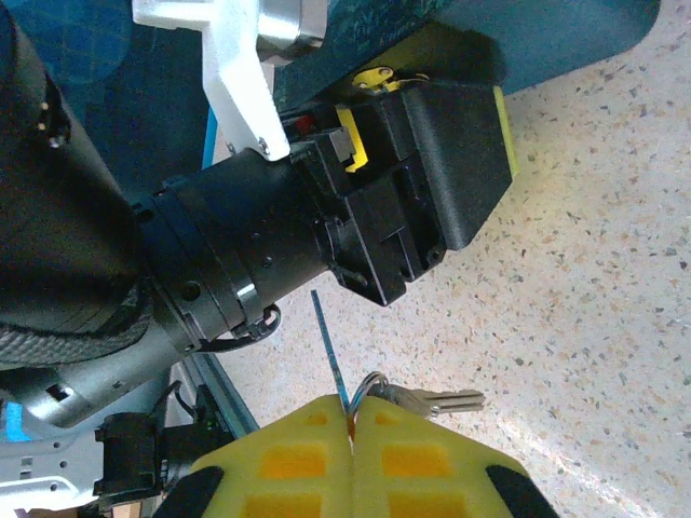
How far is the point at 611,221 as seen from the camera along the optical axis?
15.7cm

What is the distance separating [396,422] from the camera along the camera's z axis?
78 millimetres

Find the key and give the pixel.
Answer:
(408,400)

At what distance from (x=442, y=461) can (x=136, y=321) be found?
0.084m

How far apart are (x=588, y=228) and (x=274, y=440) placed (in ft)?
0.488

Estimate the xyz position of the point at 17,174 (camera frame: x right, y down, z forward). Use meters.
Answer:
(-0.051, -0.014, 0.065)

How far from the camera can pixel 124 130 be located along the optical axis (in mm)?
659

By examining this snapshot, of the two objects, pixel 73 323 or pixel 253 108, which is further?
pixel 253 108

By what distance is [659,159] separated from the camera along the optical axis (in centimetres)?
14.6

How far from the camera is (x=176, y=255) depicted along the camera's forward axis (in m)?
0.129

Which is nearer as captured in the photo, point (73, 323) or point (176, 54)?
point (73, 323)

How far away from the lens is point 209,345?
0.149m

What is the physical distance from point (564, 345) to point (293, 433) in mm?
137

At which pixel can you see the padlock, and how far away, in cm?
[375,76], 15.9 cm

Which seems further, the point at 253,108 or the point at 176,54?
the point at 176,54

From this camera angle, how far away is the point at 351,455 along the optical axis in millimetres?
66

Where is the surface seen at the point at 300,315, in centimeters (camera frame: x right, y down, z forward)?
(-4.0, 4.5, 36.2)

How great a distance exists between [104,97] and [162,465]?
0.532 metres

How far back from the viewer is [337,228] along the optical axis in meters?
0.141
